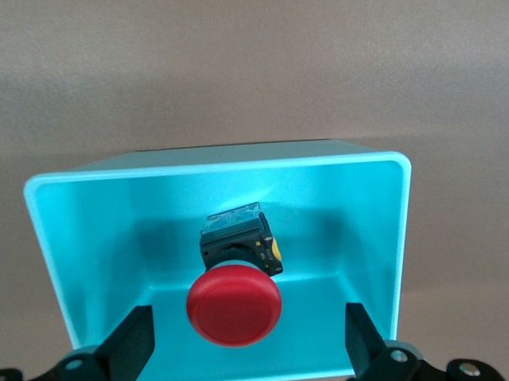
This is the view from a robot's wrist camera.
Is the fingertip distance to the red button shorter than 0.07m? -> yes
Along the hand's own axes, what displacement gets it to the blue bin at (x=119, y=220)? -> left 0.073m, up 0.043m and forward 0.017m
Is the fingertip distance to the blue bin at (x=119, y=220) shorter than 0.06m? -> no
